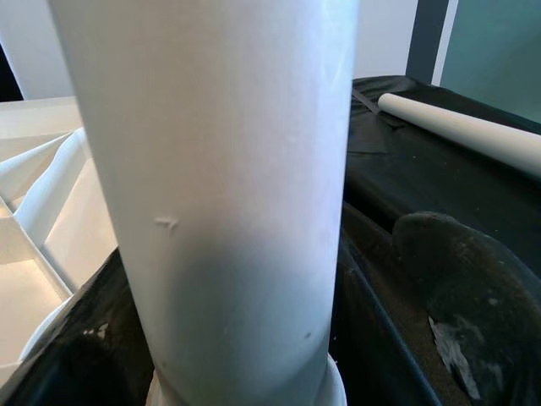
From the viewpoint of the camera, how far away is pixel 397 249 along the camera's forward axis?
0.301 feet

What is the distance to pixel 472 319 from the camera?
70mm

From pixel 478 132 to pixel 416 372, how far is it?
0.35 meters

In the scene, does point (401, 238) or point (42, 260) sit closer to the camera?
point (401, 238)

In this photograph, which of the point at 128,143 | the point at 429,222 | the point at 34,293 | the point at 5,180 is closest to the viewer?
the point at 128,143

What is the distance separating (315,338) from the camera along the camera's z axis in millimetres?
60

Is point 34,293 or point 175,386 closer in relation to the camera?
point 175,386

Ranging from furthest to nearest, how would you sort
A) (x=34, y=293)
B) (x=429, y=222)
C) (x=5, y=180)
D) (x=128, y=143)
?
(x=5, y=180) → (x=34, y=293) → (x=429, y=222) → (x=128, y=143)

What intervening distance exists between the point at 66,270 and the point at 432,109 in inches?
15.65

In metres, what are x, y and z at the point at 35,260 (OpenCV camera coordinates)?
(-0.145, 0.038, 0.208)

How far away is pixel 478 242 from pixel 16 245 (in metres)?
0.26

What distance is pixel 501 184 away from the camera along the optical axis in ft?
1.02

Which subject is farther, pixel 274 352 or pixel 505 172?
pixel 505 172

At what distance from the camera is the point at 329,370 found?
6.6cm

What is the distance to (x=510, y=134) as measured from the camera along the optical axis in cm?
31.1

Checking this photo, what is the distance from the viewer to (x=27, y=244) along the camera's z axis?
8.66 inches

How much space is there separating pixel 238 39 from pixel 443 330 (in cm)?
7.3

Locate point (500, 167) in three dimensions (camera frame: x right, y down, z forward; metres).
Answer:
(0.224, -0.031, 0.332)

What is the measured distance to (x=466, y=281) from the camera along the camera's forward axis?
0.233 ft

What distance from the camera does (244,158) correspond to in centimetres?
5.1

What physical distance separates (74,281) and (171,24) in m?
0.19

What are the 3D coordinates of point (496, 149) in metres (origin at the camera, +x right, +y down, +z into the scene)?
(0.212, -0.047, 0.320)
